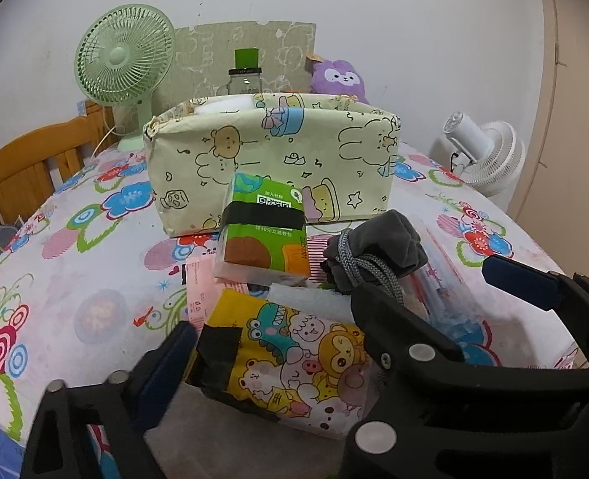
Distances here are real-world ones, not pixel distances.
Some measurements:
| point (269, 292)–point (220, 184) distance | 3.6 inches |
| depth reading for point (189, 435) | 3.4 inches |
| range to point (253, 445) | 3.4 inches |
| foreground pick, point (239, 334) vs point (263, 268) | Point (239, 334) |
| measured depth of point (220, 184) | 7.1 inches |
